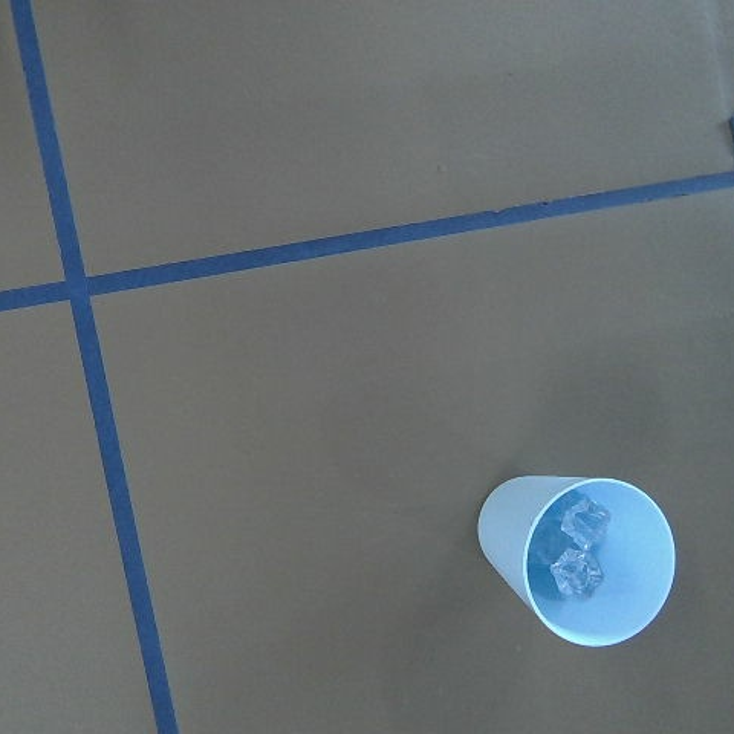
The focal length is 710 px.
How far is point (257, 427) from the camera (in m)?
0.381
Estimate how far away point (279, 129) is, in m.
0.386
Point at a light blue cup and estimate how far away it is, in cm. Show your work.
Position in the image: (636, 554)
Edge pixels: (522, 477), (651, 620)
Size in pixels = sqrt((651 - 522)^2 + (620 - 477)^2) = 193 px
Physical size: about 9.1 cm
Depth = focal length * physical size / size in pixels = 710 * 9.1 / 193 = 33.5 cm
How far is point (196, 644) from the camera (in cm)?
37.3
